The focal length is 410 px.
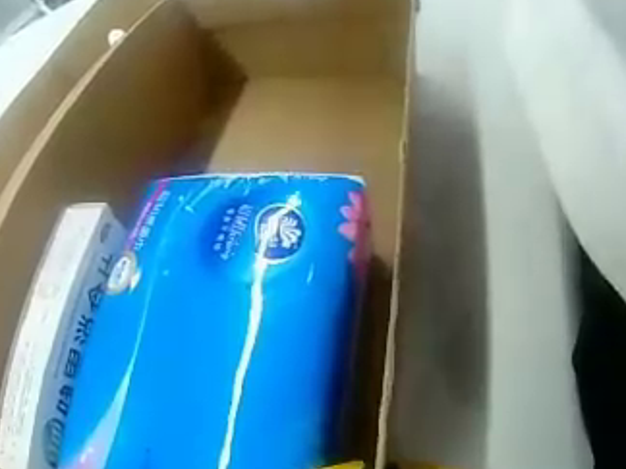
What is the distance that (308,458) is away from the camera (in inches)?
3.89

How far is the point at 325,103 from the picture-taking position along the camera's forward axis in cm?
25.1

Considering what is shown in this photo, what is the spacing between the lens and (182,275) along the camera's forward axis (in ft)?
0.430

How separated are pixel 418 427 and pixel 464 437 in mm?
19

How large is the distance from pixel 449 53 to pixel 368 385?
239 millimetres

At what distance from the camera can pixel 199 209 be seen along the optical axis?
0.478ft

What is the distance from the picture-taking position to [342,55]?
9.79 inches

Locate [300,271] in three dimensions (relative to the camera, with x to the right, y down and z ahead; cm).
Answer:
(-0.4, 1.1, 12.4)

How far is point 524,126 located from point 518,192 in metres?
0.053

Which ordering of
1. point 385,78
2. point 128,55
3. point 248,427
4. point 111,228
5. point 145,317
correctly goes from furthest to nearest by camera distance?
point 385,78 > point 128,55 > point 111,228 > point 145,317 > point 248,427

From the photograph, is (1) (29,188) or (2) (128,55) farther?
(2) (128,55)

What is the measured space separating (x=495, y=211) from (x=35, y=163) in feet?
0.706

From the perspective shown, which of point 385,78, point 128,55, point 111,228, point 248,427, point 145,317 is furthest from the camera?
point 385,78

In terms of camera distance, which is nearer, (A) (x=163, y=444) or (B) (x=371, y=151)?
(A) (x=163, y=444)

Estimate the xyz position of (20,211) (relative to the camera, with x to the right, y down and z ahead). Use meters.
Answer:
(-0.123, -0.014, 0.139)

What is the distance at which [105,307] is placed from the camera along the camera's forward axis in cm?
13.5

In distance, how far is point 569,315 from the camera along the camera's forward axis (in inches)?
5.93

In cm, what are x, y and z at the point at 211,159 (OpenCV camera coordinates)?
(-6.3, -4.7, 24.5)

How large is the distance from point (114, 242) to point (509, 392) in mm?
173

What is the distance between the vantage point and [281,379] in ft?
0.354

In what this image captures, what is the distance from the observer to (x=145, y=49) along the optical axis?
8.29 inches

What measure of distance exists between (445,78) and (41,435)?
0.958 feet

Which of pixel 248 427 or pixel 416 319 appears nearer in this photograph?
pixel 248 427
